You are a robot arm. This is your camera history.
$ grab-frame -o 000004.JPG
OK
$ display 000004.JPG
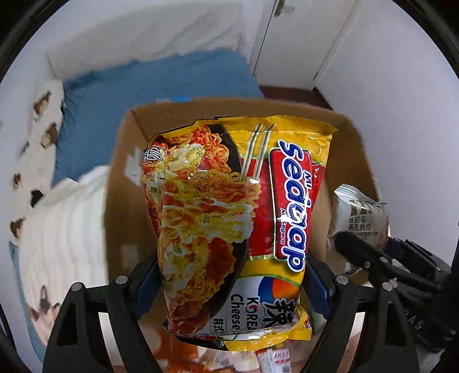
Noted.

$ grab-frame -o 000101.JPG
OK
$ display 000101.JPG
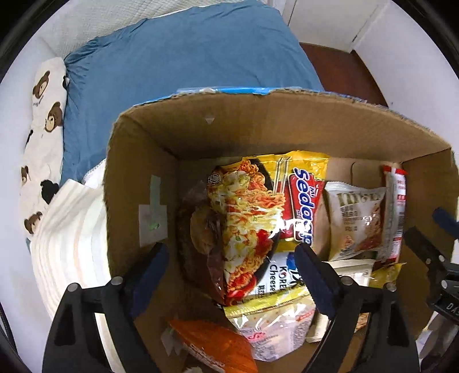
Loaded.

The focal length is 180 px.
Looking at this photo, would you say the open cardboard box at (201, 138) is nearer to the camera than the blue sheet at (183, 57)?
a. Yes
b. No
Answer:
a
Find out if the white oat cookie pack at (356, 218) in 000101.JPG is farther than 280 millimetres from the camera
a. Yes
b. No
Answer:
b
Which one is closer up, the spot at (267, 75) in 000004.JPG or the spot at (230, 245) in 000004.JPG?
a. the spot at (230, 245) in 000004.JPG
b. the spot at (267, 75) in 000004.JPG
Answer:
a
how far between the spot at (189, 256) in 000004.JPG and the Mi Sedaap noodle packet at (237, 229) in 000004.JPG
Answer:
27 millimetres
